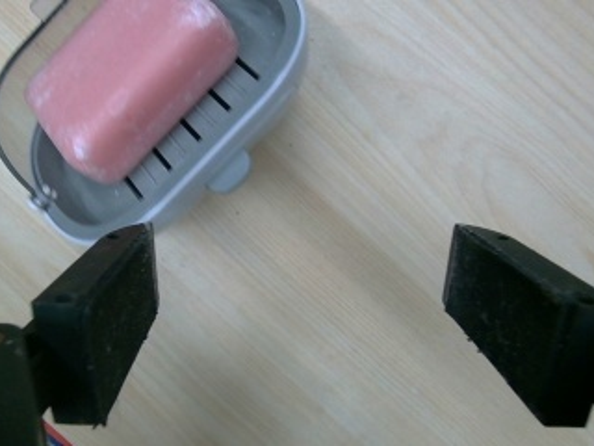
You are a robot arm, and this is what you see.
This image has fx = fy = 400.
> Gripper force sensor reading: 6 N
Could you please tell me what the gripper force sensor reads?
It reads 6 N.
> Who is nearer to the camera, the spot at pixel (322, 190) or the pink soap at (129, 88)?
Pretty sure it's the pink soap at (129, 88).
> closer to camera: the spot at pixel (505, 222) or the spot at pixel (67, 205)?
Pretty sure it's the spot at pixel (67, 205).
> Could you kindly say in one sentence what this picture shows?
The picture shows a robot gripper's two black fingers over a light wood-grain surface, near a grey soap dish holding a pink bar of soap.
> Which is the closer of the two, the spot at pixel (374, 60) or the spot at pixel (45, 316)?
The closer one is the spot at pixel (45, 316).
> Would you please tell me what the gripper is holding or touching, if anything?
The gripper is open and isn't holding anything.
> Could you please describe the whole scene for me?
A pink bar of soap rests in a grey, slotted soap dish with a clear lid that appears to be open, on a light wood-grain surface. Two black gripper fingers reach in from the left and right sides, with bare surface between them. A small bit of something red and blue peeks in at the bottom left corner.
